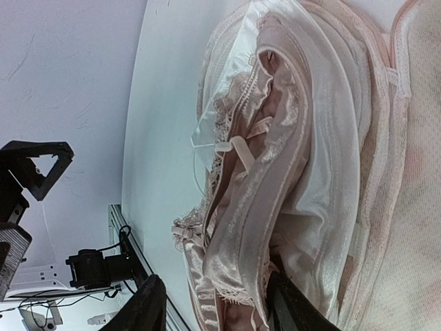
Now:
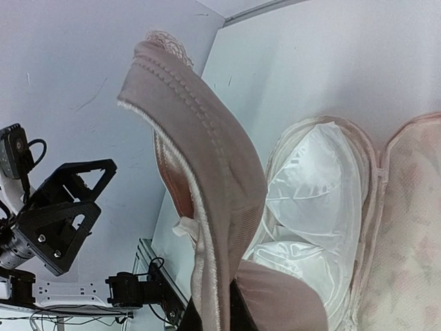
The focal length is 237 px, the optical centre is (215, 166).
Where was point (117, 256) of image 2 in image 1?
[89, 228]
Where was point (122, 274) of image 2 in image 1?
[83, 252]
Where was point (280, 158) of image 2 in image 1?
[213, 78]
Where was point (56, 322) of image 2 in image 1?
[48, 306]
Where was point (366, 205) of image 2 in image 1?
[370, 146]
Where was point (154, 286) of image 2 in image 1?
[122, 261]
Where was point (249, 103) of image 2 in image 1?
[188, 19]
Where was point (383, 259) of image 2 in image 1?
[403, 253]
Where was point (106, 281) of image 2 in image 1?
[66, 261]
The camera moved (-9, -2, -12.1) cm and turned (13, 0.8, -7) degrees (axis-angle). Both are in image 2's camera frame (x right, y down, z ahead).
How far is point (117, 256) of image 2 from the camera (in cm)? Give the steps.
In image 1: (89, 228)
Lens distortion: too large to triangulate
Estimated depth ≈ 66.4 cm
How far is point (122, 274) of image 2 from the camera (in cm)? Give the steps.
In image 1: (83, 252)
Lens distortion: too large to triangulate
Estimated depth ≈ 49.3 cm
